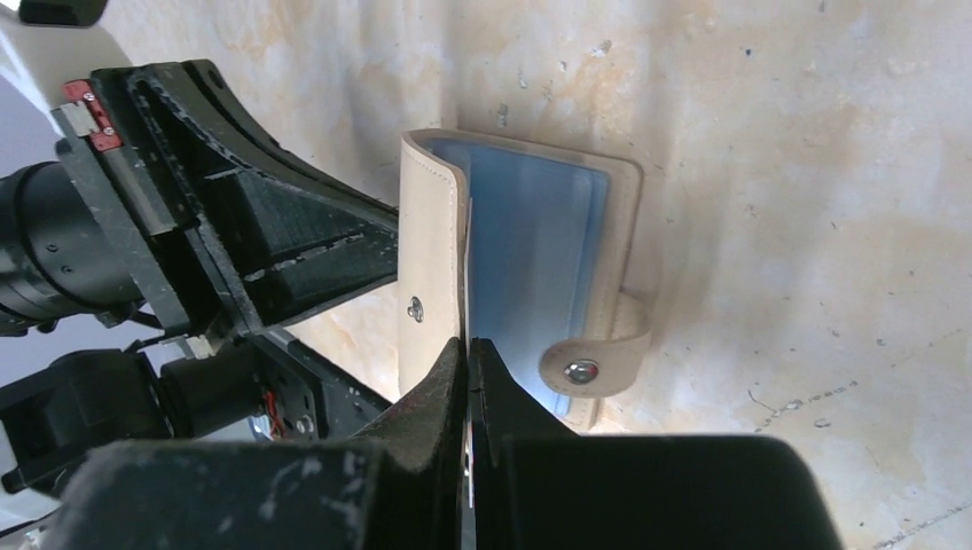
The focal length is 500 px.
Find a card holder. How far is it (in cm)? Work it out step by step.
Pixel: (517, 206)
Edges: (399, 275), (620, 285)
Span in the image = √((620 - 399)² + (285 - 275)²) = 221 px
Real span ≈ 7.8 cm
Depth = focal length × real span / span in the image = 500 × 7.8 / 221 = 17.6 cm
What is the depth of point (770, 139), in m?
0.12
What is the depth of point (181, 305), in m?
0.17
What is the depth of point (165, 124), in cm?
16.1
